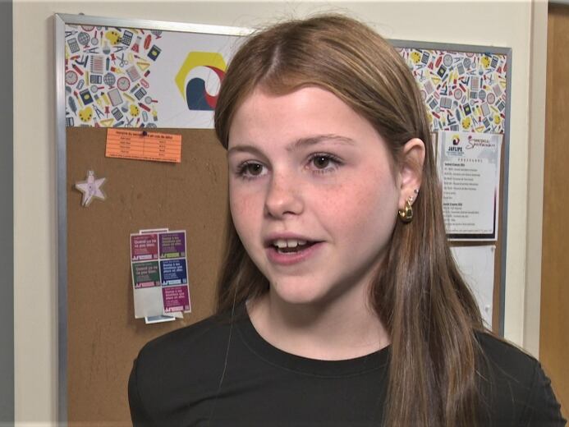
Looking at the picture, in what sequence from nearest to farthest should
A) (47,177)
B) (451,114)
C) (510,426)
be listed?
(510,426), (47,177), (451,114)

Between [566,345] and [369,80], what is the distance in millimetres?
1730

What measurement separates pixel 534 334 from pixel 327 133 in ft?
5.35

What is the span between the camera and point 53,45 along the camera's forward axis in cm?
163

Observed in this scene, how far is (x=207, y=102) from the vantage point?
1.77 metres

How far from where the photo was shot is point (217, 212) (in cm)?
180

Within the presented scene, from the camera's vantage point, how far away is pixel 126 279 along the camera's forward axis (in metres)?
1.73

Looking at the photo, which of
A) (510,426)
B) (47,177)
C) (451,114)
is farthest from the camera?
(451,114)

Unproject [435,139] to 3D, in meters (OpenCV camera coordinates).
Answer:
(0.47, -0.23, 2.03)

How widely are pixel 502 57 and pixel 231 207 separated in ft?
4.92

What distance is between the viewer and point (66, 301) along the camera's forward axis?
5.51 feet

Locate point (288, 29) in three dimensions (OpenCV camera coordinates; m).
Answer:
(0.01, -0.26, 0.92)

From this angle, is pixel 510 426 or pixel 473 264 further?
pixel 473 264

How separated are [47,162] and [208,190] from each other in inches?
16.5

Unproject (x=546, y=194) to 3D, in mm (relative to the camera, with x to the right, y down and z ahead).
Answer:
(867, -64, 2176)

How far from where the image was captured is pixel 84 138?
1.67 meters

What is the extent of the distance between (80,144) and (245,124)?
0.93 meters

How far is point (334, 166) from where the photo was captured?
2.76 feet

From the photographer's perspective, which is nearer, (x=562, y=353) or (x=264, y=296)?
(x=264, y=296)

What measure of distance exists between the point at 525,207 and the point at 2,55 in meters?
1.63

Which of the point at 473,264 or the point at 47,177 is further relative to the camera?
the point at 473,264

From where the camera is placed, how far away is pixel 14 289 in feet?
5.32

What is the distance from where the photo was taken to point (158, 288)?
175 cm
